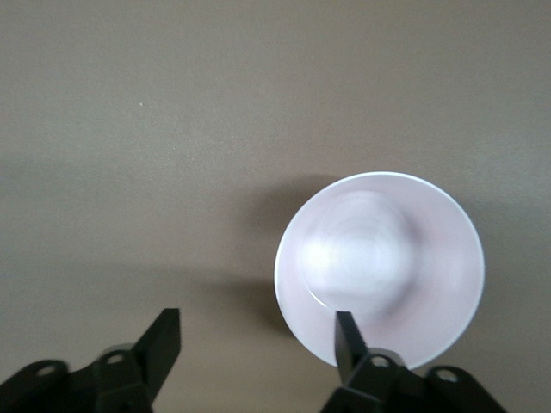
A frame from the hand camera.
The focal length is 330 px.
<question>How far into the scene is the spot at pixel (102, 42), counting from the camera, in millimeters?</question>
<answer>The spot at pixel (102, 42) sits about 224 millimeters away.</answer>
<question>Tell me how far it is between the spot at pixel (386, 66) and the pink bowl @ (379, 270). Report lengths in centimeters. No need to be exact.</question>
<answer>About 14 centimeters apart.</answer>
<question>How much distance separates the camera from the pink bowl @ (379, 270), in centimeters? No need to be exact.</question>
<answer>That's 24 centimeters.</answer>
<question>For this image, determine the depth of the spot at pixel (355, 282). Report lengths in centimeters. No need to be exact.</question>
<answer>The spot at pixel (355, 282) sits about 24 centimeters away.</answer>
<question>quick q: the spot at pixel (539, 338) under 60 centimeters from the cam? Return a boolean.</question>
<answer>True</answer>
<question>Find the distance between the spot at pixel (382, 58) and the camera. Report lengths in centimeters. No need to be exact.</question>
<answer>The spot at pixel (382, 58) sits about 22 centimeters away.</answer>
